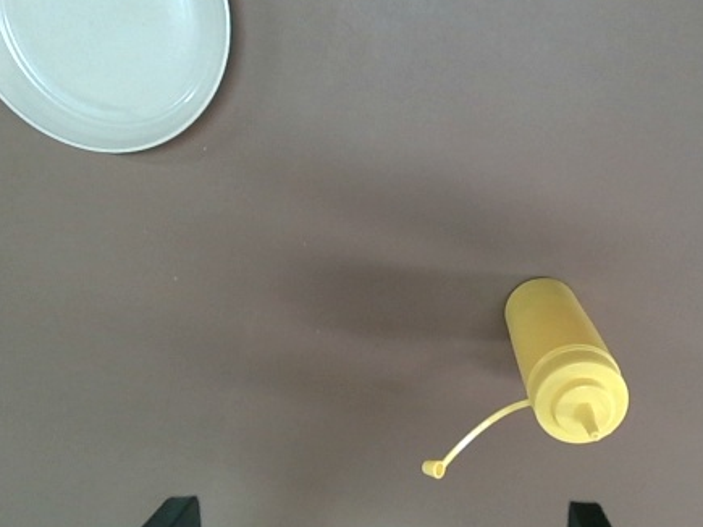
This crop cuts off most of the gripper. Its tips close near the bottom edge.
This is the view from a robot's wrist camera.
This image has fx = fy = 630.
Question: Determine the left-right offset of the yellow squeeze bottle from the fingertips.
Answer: 104 mm right

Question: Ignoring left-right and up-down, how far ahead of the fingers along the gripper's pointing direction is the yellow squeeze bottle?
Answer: ~226 mm

